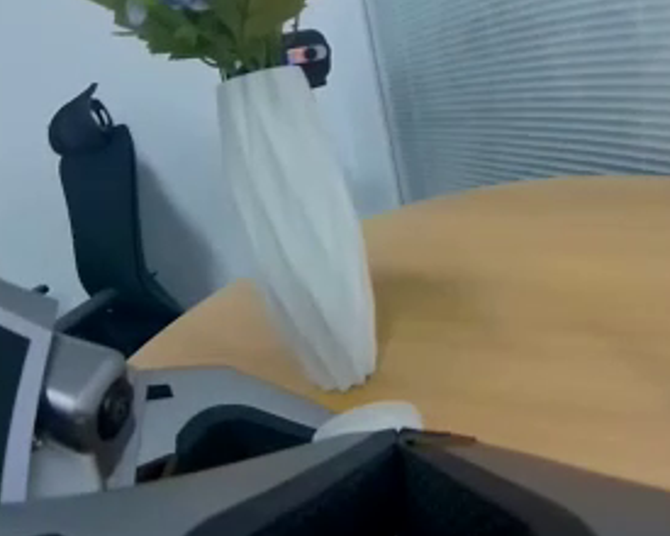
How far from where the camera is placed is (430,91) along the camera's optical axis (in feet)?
3.295

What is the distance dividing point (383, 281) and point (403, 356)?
120 millimetres

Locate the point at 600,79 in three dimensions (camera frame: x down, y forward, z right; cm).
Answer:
(-35.8, 53.0, 48.9)

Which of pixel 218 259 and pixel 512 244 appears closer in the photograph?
pixel 512 244

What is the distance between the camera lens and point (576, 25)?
523 mm

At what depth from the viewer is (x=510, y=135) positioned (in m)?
0.797

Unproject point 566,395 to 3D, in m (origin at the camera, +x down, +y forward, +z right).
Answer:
(0.083, 0.196, 0.142)

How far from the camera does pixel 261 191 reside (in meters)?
0.189

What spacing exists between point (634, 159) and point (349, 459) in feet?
2.457

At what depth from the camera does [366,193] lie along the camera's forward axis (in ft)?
4.526

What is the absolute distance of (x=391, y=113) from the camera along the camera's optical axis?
1241mm

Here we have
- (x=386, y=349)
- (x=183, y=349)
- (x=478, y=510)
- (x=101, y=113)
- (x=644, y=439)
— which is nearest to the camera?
(x=478, y=510)

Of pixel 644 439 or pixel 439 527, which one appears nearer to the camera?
pixel 439 527

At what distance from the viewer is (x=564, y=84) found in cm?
60.5

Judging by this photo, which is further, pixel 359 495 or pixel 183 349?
pixel 183 349

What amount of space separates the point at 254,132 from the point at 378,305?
0.696 ft

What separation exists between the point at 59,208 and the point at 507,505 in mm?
1387

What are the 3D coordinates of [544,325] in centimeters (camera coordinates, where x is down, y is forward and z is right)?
(4.7, 25.7, 16.3)

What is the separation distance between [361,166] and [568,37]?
86.4 cm

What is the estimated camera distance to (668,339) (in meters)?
0.201

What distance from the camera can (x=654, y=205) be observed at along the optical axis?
1.222 ft

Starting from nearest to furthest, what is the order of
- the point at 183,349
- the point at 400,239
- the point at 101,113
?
the point at 183,349 < the point at 400,239 < the point at 101,113

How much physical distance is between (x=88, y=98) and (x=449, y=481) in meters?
1.231
